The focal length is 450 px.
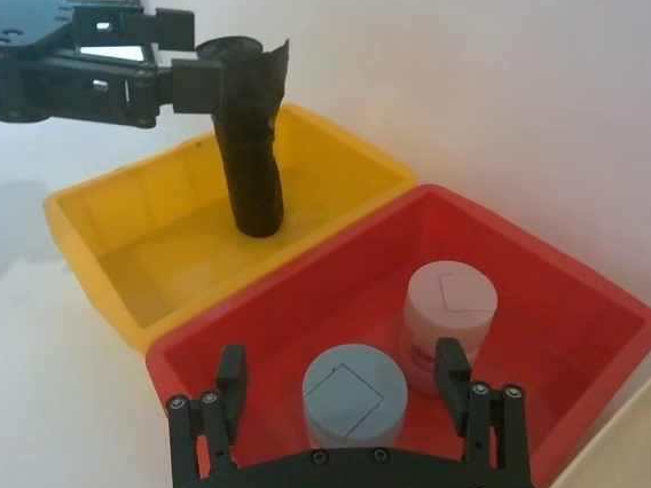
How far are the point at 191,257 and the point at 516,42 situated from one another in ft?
1.013

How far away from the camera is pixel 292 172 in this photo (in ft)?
1.562

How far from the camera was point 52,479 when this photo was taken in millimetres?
272

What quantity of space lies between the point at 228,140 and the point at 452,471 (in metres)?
0.293

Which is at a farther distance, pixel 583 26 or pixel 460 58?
pixel 460 58

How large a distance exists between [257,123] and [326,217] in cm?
12.4

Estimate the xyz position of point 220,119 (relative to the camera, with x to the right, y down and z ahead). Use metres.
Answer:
(-0.077, -0.092, 0.332)

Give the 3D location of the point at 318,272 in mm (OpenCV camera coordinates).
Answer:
(-5, 19, 309)

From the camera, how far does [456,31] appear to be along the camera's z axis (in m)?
0.353

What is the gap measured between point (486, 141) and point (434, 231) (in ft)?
0.297

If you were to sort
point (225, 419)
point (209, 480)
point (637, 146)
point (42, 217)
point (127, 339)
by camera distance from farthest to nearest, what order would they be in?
1. point (42, 217)
2. point (637, 146)
3. point (127, 339)
4. point (225, 419)
5. point (209, 480)

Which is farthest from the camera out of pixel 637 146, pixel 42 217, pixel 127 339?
pixel 42 217

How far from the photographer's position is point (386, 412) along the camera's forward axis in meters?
0.208

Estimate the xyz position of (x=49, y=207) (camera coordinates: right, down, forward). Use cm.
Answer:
(-21.1, -2.8, 34.1)

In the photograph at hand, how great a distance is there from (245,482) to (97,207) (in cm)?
33.0

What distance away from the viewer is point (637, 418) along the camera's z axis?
0.912 ft

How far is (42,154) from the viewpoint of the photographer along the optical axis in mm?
518

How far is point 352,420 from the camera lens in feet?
0.676

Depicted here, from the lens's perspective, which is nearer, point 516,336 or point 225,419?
point 225,419

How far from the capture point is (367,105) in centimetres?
45.8

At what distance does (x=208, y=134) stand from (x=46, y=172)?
0.215 meters

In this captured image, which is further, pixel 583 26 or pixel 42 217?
pixel 42 217

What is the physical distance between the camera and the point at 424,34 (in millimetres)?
376
